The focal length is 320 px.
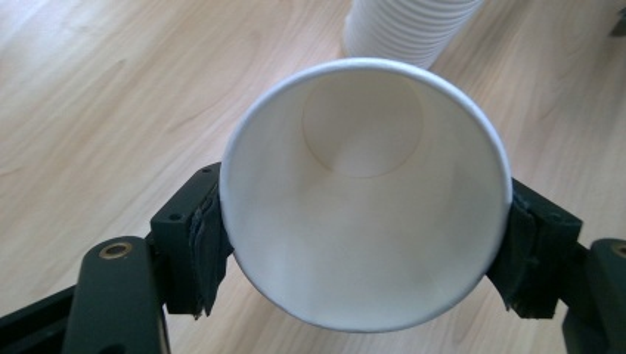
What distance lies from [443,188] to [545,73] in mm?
243

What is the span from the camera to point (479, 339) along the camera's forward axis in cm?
20.0

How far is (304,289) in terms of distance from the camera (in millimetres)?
91

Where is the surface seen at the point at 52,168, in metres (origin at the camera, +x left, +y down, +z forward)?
(0.158, -0.005, 0.192)

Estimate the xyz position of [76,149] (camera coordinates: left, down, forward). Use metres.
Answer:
(0.147, -0.017, 0.197)

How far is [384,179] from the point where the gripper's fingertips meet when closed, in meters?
0.042

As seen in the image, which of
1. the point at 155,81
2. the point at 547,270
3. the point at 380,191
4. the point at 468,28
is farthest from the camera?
the point at 468,28

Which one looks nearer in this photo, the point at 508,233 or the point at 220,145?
the point at 508,233

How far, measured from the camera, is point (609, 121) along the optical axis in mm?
265

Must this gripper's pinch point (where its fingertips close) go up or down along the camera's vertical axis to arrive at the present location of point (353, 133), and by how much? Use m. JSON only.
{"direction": "up", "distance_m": 0.027}

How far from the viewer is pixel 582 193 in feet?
0.793

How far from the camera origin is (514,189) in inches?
3.22

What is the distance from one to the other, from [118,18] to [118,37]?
16 mm

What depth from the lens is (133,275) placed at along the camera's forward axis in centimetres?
6.0

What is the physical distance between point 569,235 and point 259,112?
0.072 meters

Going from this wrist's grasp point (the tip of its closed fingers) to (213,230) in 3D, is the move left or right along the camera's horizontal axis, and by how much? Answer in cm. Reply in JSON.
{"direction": "left", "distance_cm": 3.4}

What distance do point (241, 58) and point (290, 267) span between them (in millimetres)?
184

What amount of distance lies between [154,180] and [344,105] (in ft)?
0.438

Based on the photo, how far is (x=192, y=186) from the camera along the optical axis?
8.3cm

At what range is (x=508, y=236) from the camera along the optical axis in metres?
0.079

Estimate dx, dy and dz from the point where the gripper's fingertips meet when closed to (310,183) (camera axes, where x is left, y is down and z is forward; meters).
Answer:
(0.011, -0.005, 0.023)

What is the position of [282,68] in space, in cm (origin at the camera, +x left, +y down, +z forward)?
(2.2, -7.9, 23.4)

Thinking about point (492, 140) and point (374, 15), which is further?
point (374, 15)

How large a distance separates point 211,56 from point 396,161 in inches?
6.25

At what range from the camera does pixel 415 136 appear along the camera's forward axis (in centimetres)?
13.7

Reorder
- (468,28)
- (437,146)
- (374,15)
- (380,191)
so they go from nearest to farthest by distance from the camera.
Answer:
1. (437,146)
2. (380,191)
3. (374,15)
4. (468,28)

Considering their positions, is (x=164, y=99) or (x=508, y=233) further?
(x=164, y=99)
